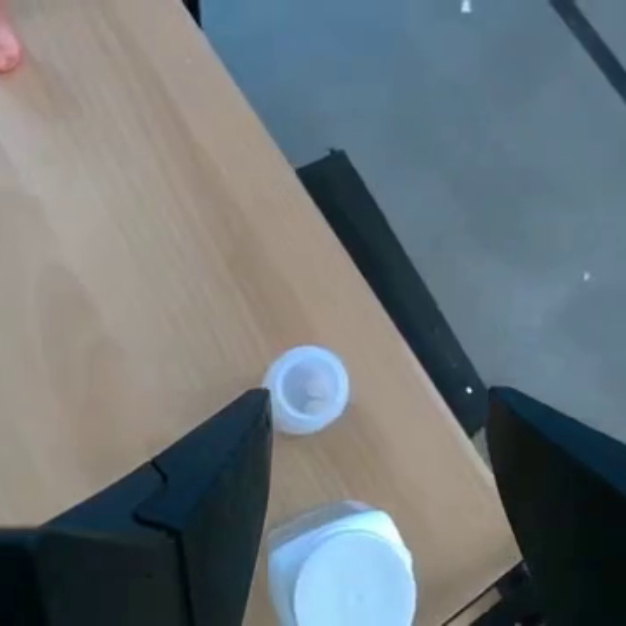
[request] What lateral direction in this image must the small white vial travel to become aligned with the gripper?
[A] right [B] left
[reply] [A] right
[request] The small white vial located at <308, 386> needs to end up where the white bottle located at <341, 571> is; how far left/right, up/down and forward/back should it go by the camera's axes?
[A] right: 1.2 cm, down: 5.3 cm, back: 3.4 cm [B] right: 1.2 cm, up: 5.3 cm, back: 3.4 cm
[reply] [A] right: 1.2 cm, down: 5.3 cm, back: 3.4 cm
